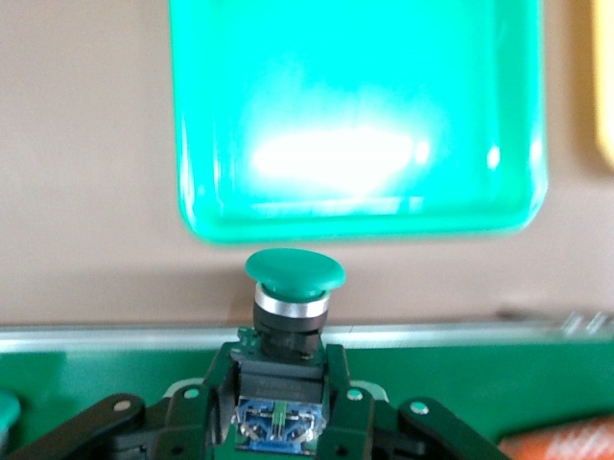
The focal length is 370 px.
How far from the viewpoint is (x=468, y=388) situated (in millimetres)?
213

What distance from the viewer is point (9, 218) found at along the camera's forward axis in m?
0.272

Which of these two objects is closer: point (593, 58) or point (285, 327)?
point (285, 327)

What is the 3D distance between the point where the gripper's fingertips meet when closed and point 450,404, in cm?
11.2

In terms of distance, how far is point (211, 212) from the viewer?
0.266 meters

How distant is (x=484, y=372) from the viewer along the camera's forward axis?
0.213 m

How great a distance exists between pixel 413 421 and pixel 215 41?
0.904 ft

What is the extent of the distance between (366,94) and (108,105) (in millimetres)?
192

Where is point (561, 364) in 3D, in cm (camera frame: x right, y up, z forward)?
(14.7, -7.8, 21.5)

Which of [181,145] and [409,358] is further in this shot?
[181,145]

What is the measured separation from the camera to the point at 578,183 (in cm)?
28.4

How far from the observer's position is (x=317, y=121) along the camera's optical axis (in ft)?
0.908

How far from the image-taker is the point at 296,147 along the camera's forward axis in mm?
277

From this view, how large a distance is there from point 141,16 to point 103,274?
0.634 ft

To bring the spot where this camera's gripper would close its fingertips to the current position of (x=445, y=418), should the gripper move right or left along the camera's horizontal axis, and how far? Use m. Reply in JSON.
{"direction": "right", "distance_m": 0.049}

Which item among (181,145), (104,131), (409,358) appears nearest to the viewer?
(409,358)

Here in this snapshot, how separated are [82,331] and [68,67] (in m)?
0.193

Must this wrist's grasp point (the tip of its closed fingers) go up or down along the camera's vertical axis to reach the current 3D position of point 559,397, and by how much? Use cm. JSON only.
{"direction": "down", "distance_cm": 3.7}

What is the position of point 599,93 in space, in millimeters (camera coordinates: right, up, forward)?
(208, 99, 264)

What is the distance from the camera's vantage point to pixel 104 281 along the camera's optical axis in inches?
10.85

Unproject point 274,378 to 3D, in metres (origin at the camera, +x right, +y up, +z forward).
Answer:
(-0.012, -0.052, 0.132)

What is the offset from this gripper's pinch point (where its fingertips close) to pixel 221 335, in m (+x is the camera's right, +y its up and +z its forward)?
(-0.040, -0.001, 0.051)

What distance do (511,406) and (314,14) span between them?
11.57 inches

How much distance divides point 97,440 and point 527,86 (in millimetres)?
307

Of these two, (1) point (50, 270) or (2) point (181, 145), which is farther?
(1) point (50, 270)

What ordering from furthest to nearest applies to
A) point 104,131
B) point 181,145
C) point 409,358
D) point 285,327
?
1. point 104,131
2. point 181,145
3. point 409,358
4. point 285,327

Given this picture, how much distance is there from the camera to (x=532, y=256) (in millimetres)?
285
